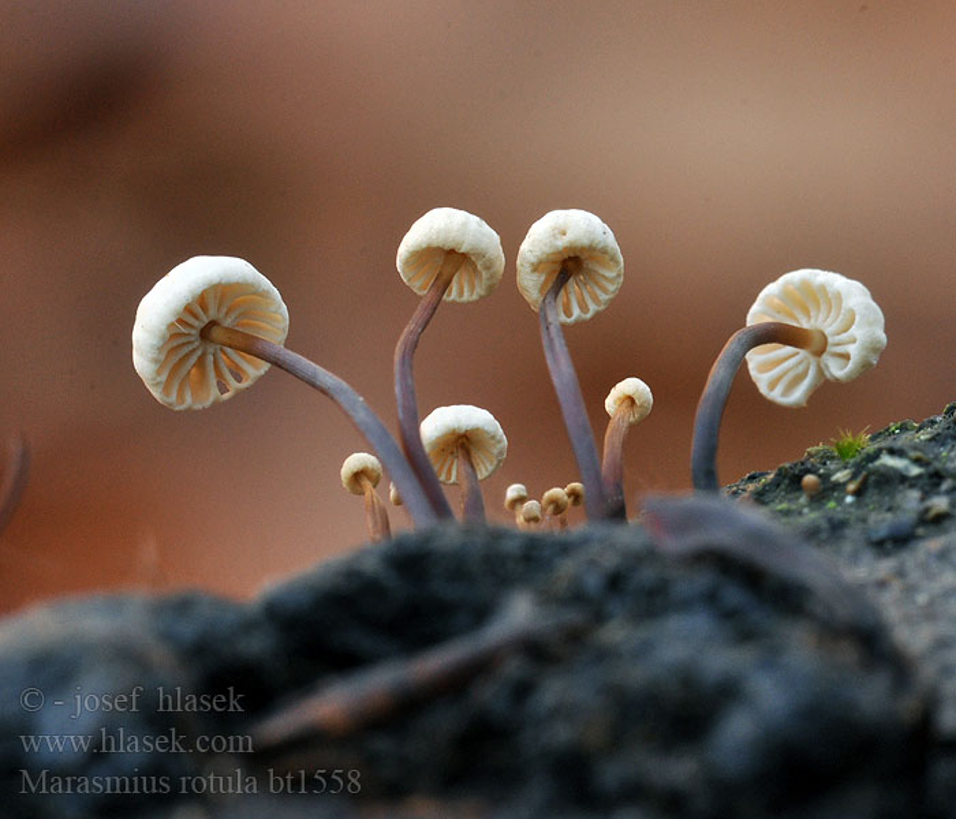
**Question:** depth from camera for the curved stem located at (409, 384)
[A] 10 cm [B] 25 cm [C] 16 cm
**Answer:** A

**Question:** What's the straight distance from the small mushroom located at (439, 276) over to the curved stem located at (409, 384)? (Unit: cm) Round it.
**Answer:** 1 cm.

